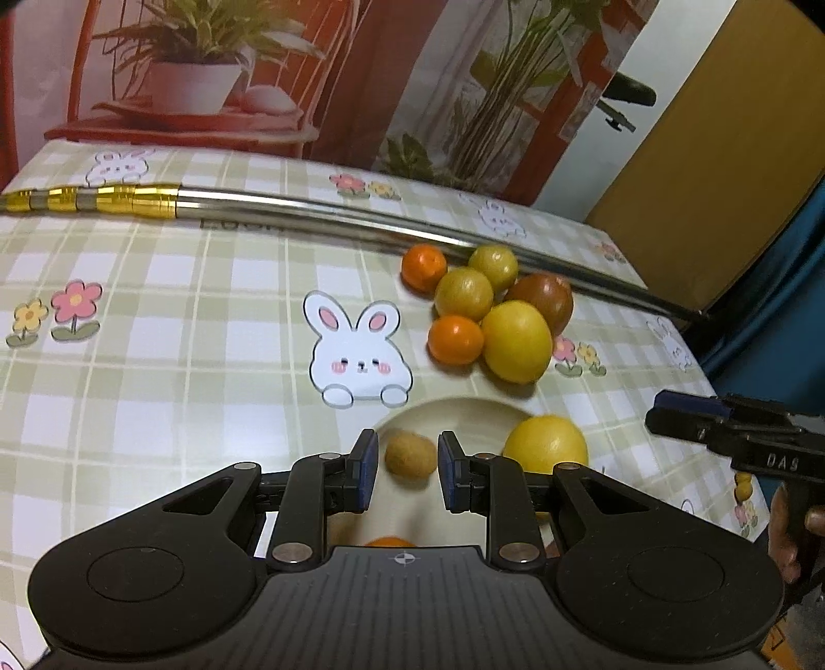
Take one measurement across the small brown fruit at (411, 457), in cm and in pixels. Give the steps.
Actual size ≈ 2.4 cm
Endpoints: (408, 477), (415, 434)
Size in pixels = sqrt((415 - 408)^2 + (477 - 434)^2) = 44 px
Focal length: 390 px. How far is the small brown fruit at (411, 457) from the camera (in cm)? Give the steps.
Depth = focal length * actual size / size in pixels = 390 * 2.4 / 44 = 21.3 cm
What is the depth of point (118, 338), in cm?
19.0
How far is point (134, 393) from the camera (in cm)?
17.8
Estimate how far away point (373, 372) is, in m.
0.252
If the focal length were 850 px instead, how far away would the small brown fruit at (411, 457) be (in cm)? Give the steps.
Depth = focal length * actual size / size in pixels = 850 * 2.4 / 44 = 46.4 cm
